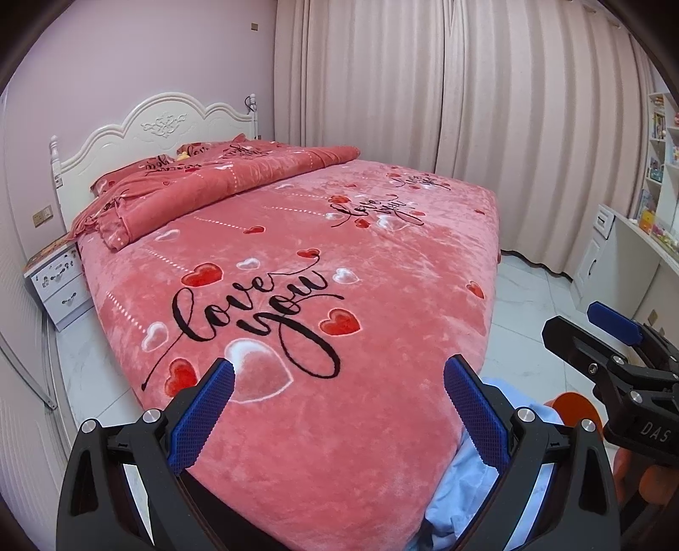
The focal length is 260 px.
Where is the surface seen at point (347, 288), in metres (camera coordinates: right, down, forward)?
(0.018, -0.005, 0.450)

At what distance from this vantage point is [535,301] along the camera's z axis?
4.203 feet

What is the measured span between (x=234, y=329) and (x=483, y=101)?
6.511 ft

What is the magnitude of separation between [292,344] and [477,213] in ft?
2.89

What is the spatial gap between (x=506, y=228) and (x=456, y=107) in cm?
96.8

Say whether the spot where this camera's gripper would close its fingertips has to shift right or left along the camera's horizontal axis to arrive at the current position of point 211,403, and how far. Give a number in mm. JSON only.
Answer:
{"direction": "left", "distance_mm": 48}

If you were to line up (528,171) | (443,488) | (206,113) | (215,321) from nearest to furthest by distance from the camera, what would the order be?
1. (443,488)
2. (215,321)
3. (528,171)
4. (206,113)

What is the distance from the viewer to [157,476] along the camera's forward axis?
0.04 m

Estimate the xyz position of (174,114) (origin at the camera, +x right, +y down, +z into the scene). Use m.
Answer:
(-1.257, -1.377, 1.375)

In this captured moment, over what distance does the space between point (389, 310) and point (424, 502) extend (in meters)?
0.28

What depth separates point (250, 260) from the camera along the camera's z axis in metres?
0.53

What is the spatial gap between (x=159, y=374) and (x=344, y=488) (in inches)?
10.97

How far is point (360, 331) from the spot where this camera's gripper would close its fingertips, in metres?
0.24

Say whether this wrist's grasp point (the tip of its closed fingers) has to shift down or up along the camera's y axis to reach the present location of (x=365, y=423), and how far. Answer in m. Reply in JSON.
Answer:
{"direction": "down", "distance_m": 0.105}

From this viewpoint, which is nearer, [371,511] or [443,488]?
[371,511]

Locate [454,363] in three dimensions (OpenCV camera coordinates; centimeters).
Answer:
(5.0, 3.1, 10.1)

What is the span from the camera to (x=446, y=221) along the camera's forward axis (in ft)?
2.50

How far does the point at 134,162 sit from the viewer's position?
1284 millimetres

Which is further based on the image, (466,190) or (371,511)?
(466,190)

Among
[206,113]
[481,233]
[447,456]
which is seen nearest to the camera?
[447,456]

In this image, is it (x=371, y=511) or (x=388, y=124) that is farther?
(x=388, y=124)

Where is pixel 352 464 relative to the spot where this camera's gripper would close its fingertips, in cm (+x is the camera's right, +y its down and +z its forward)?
(1.5, 13.4, 8.4)

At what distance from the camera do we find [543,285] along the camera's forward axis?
1431mm

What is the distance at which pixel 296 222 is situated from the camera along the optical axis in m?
0.71

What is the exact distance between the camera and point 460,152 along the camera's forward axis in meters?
1.49

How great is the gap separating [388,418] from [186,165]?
1.56m

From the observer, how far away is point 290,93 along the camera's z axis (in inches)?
75.26
